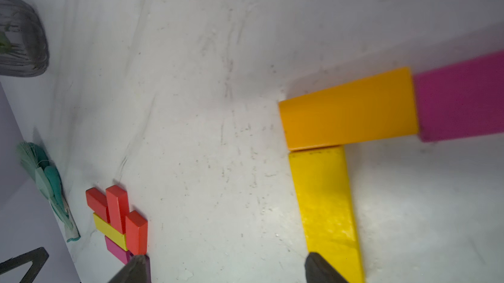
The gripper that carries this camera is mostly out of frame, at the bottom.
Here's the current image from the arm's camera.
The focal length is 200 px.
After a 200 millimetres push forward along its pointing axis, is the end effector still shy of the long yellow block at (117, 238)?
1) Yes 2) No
2
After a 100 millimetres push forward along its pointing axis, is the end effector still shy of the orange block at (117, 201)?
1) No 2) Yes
2
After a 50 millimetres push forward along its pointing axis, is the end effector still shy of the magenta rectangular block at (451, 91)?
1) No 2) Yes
1
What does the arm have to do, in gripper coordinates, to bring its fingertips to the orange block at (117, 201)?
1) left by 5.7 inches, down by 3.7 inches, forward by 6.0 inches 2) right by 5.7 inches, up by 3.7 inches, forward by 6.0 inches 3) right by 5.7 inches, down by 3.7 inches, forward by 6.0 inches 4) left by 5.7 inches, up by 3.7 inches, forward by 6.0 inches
1
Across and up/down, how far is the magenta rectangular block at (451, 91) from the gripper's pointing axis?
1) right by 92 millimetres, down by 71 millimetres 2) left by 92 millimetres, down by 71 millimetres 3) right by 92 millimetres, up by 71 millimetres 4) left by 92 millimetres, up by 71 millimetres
3
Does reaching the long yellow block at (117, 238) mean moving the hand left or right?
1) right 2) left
2
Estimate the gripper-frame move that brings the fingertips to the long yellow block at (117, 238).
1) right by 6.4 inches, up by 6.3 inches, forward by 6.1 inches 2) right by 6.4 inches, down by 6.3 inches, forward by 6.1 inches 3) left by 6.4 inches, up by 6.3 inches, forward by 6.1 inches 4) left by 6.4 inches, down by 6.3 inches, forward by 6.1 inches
4
